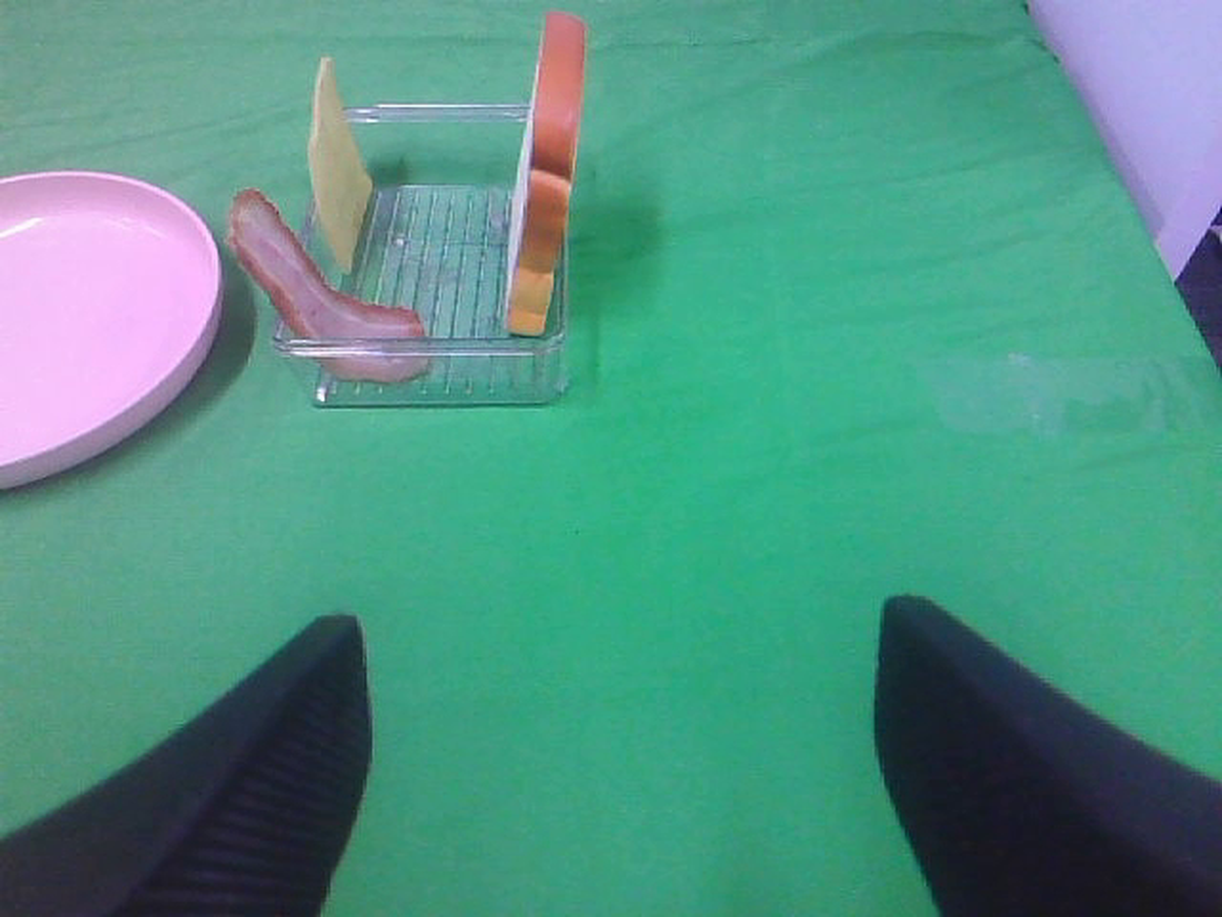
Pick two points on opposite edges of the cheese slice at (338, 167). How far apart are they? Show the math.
Actual span ≈ 10.0 cm
Endpoints: (321, 60), (353, 254)
Apparent span = sqrt((353 - 321)^2 + (254 - 60)^2) = 197 px
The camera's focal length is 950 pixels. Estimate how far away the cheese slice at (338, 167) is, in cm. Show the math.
Depth = focal length * actual span / apparent span = 950 * 10.0 / 197 = 48.2 cm
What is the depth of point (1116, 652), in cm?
38.4
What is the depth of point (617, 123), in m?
0.616
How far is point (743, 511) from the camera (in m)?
0.426
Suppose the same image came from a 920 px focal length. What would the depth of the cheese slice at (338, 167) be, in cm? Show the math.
Depth = focal length * actual span / apparent span = 920 * 10.0 / 197 = 46.7 cm
